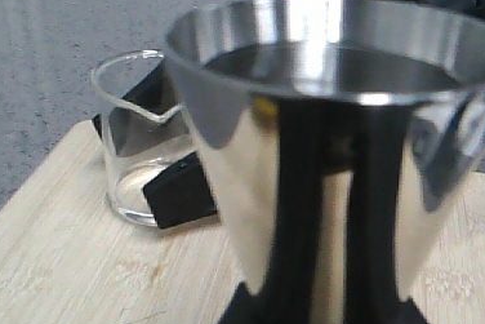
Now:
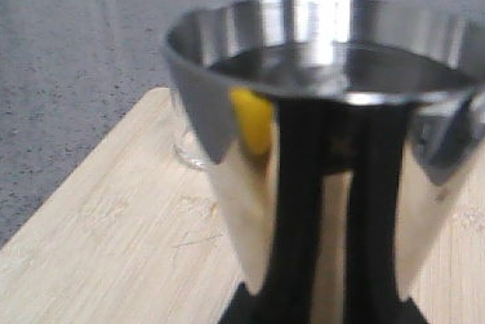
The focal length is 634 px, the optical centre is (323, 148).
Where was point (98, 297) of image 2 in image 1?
out of view
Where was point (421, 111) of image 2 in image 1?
moved
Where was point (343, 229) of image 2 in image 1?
moved
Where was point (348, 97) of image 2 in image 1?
moved
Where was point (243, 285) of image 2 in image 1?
on the gripper
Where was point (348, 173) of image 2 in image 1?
moved
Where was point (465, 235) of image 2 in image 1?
[440, 305]
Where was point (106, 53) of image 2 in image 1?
[26, 73]
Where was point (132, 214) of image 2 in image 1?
[56, 286]
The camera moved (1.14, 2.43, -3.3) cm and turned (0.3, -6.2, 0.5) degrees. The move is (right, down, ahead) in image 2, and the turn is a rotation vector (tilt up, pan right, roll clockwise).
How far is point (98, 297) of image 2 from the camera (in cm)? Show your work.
Same point in image 1: out of view, so can't triangulate
Depth ≈ 23.9 cm
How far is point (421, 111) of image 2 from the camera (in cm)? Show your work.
Same point in image 1: it moved, so can't triangulate
Depth ≈ 6.8 cm
